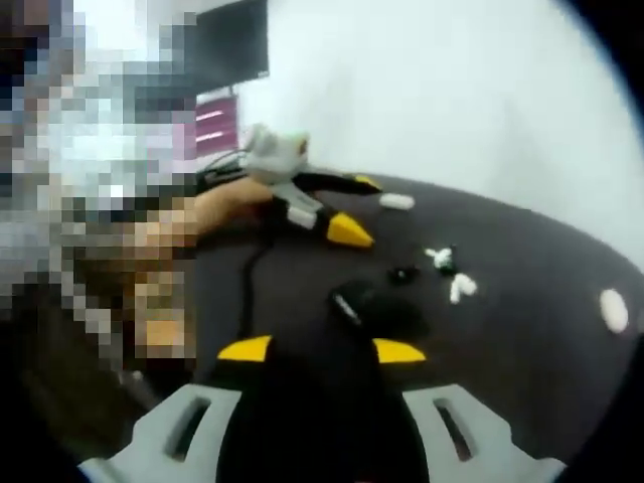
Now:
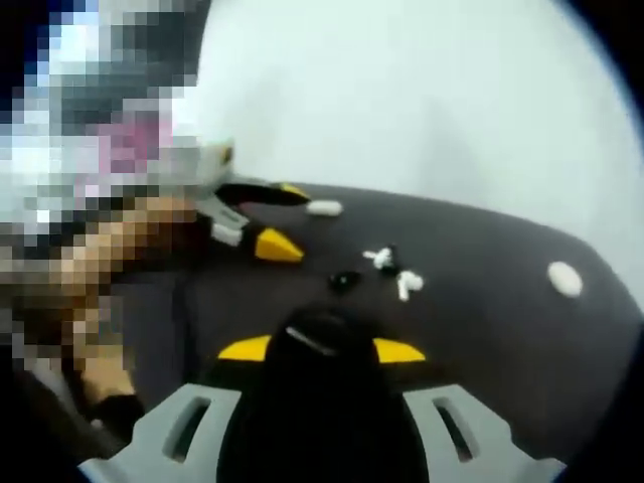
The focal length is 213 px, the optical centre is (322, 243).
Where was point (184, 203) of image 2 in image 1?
[262, 187]
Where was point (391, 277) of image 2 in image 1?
[448, 278]
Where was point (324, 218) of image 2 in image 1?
[395, 211]
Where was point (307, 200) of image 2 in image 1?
[380, 192]
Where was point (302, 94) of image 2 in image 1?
[375, 85]
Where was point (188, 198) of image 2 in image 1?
[266, 183]
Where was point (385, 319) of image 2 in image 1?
[432, 319]
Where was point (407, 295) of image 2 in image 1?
[458, 298]
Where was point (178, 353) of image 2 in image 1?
[236, 320]
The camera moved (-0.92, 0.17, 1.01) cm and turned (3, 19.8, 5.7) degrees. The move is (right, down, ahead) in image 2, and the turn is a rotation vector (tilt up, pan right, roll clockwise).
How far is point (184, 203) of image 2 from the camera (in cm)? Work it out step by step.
In image 1: (262, 187)
Lens distortion: too large to triangulate
Depth by eye ≈ 20.3 cm
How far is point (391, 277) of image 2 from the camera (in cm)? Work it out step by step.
In image 1: (448, 278)
Lens distortion: too large to triangulate
Depth by eye ≈ 19.2 cm
